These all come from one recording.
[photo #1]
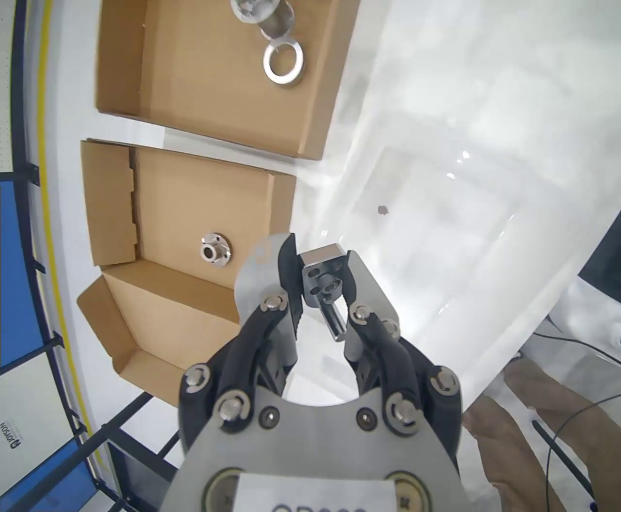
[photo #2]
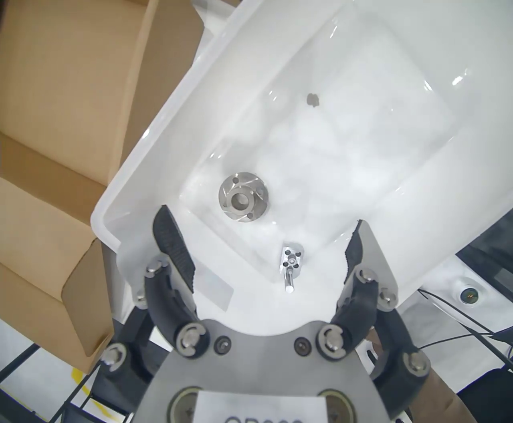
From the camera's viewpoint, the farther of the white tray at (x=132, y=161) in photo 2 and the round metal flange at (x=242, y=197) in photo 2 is the round metal flange.
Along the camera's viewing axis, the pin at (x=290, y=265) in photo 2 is 232 millimeters out.
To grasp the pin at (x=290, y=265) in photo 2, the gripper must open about 26 millimeters.
